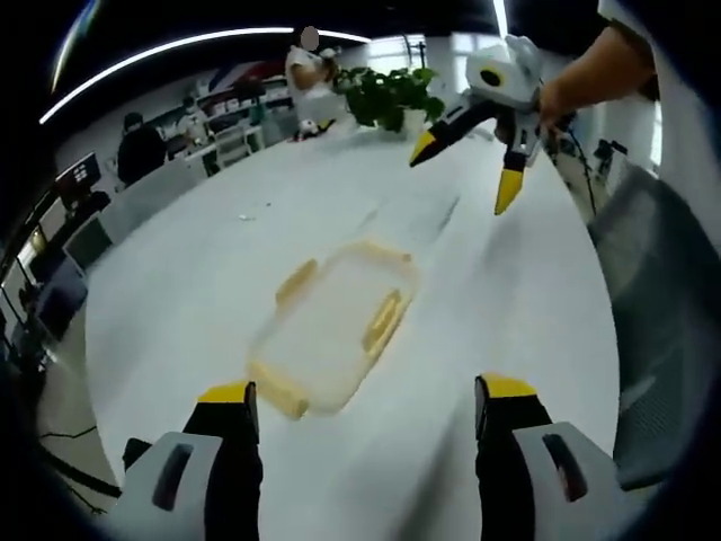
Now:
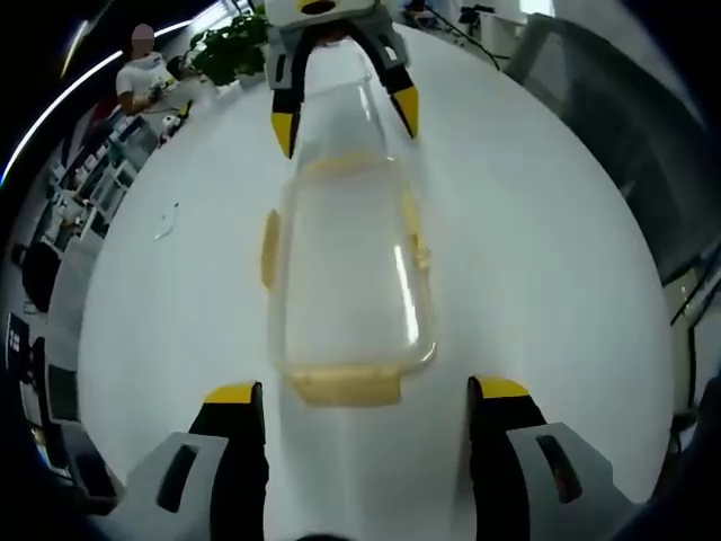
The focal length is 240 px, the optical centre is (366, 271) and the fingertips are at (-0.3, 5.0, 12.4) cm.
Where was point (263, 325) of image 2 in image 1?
[259, 325]
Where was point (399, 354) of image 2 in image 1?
[319, 393]
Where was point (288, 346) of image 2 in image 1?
[263, 348]
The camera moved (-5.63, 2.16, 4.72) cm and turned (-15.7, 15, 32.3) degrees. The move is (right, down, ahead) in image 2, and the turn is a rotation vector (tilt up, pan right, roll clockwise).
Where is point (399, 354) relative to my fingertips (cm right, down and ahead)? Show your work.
Same point in image 1: (319, 393)
Lens distortion: large, but it mostly cancels out here
Corrected for the turn = (319, 393) rotated by (15.7, -15, -32.3) degrees = (314, 347)
Disparity in x = 314 − 399 = -85 px
Pixels from centre = 314 − 366 = -52 px
Depth = (focal length × move right − pixels from centre × move ahead) ÷ disparity = (240 × (-5.63) − (-52) × 4.72) ÷ (-85) = (-1351.2 − (-245.44)) ÷ (-85) = -1105.76 ÷ (-85) = 13.0 cm
Right of the camera ≈ 1.9 cm
Down from the camera ≈ 4.7 cm
Offset = (right, down, depth) − fingertips = (1.9, 4.7, 13.0) − (-0.3, 5.0, 12.4) = (2.2, -0.3, 0.6) cm
Between the fingers? maybe
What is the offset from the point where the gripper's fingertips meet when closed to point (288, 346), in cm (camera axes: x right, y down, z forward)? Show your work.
Same point in image 1: (263, 348)
Lens distortion: small
Corrected for the turn = (263, 348) rotated by (15.7, -15, -32.3) degrees = (239, 350)
Disparity in x = 239 − 288 = -49 px
Pixels from centre = 239 − 366 = -127 px
Depth = (focal length × move right − pixels from centre × move ahead) ÷ disparity = (240 × (-5.63) − (-127) × 4.72) ÷ (-49) = (-1351.2 − (-599.44)) ÷ (-49) = -751.76 ÷ (-49) = 15.3 cm
Right of the camera ≈ -5.3 cm
Down from the camera ≈ 5.2 cm
Offset = (right, down, depth) − fingertips = (-5.3, 5.2, 15.3) − (-0.3, 5.0, 12.4) = (-5.0, 0.2, 2.9) cm
Between the fingers? no
